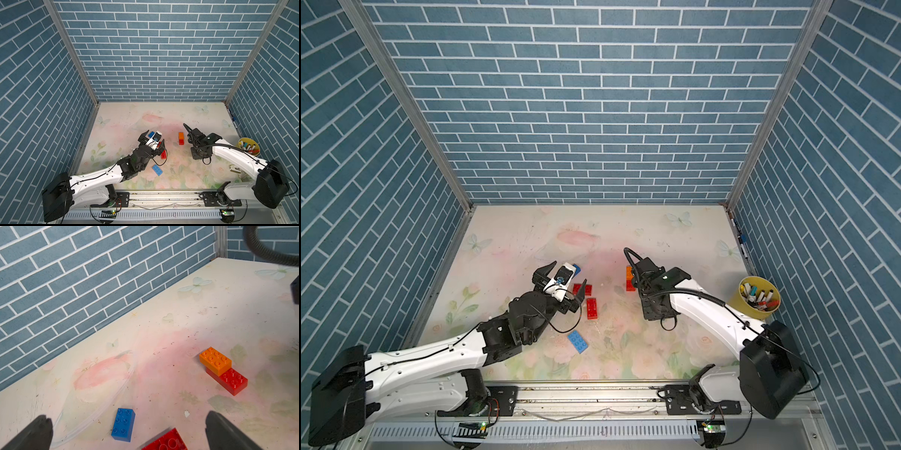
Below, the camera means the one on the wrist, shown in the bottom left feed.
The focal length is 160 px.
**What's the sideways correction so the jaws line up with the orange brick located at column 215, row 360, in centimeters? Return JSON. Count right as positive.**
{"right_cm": 16.1}

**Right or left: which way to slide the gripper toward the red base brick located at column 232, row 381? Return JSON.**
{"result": "right"}

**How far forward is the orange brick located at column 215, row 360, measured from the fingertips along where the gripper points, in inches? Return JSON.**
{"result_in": 7.1}

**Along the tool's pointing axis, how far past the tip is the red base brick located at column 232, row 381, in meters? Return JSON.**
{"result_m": 0.149}

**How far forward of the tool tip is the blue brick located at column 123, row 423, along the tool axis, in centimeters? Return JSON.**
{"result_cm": 12.8}

